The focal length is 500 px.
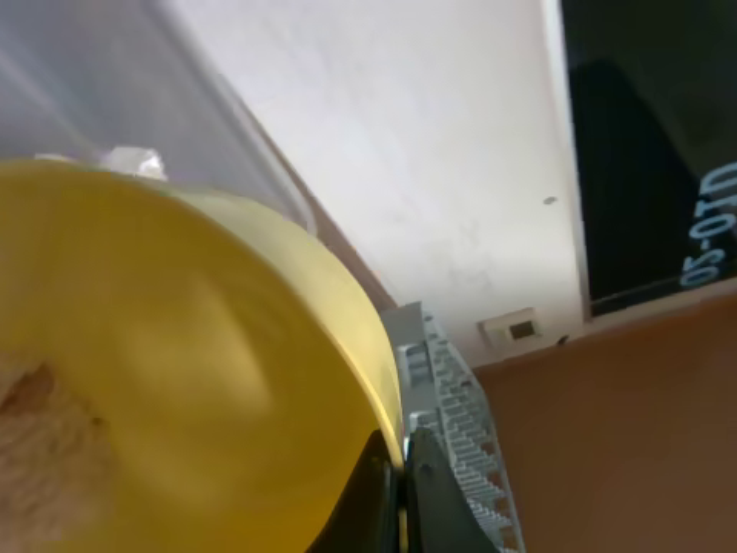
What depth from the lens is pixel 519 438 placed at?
3.718ft

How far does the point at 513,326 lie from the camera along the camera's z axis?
44.81 inches

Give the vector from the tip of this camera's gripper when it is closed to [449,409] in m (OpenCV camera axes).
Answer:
(0.118, 0.170, 0.663)

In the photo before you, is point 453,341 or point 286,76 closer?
point 286,76

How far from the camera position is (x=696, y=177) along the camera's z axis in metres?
0.82

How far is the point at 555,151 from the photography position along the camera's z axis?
2.364 ft

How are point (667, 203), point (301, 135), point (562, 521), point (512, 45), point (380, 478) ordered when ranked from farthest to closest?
point (562, 521), point (667, 203), point (301, 135), point (512, 45), point (380, 478)

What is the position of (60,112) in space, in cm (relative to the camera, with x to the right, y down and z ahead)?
(-19.3, -10.3, 32.8)

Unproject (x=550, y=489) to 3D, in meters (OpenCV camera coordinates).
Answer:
(0.397, 0.463, 1.052)

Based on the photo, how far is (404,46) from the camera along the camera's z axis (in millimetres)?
571

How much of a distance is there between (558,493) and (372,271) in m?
0.64

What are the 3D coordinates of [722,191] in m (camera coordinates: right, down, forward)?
(0.641, -0.155, 0.850)

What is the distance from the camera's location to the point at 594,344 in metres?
1.20

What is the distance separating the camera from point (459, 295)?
1012 mm

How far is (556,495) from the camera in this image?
1043 millimetres

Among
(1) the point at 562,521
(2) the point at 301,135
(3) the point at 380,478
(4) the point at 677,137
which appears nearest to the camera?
(3) the point at 380,478

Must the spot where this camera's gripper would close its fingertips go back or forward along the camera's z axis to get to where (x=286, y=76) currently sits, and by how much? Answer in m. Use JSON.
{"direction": "forward", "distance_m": 0.496}

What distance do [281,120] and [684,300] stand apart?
1047 millimetres

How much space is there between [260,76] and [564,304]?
0.81m

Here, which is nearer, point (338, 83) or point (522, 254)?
point (338, 83)

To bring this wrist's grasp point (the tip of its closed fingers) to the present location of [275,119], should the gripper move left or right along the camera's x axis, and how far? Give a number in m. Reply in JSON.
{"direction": "left", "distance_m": 0.122}

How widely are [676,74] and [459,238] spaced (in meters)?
0.40

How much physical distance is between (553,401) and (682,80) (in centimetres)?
75.9

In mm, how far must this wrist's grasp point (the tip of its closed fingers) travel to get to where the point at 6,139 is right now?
305

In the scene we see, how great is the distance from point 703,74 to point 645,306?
2.160 feet

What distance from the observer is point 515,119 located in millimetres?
667

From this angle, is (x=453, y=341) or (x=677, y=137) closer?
(x=677, y=137)
